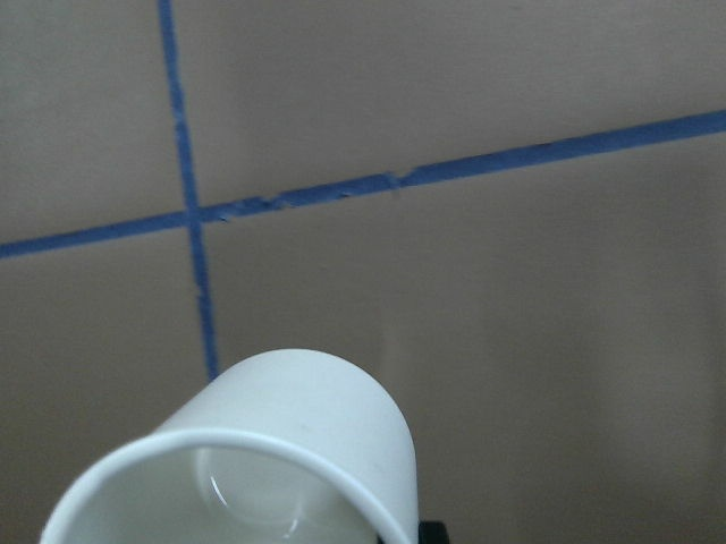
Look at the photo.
What depth would a depth sensor at the camera report for the surface at 613,417?
[A] 25.3 cm
[B] 46.1 cm
[C] 84.2 cm
[A]
Are the camera and the surface at 15,180 separated by more than 20 cm?
[A] Yes
[B] No
[A]
How far into the scene is the surface at 627,326, counting from the camera?
[A] 50.9 cm
[B] 12.3 cm
[C] 25.0 cm
[D] 6.0 cm
[C]
Of the surface at 78,421 and the surface at 442,397, which sits deeper in the scene?
[A] the surface at 78,421
[B] the surface at 442,397
[A]
What depth would a depth sensor at the camera report for the surface at 45,516?
[A] 64.0 cm
[B] 35.1 cm
[C] 19.2 cm
[D] 116.7 cm
[B]
depth from camera for the surface at 42,431
[A] 22.4 cm
[B] 14.3 cm
[C] 35.0 cm
[D] 54.8 cm
[C]
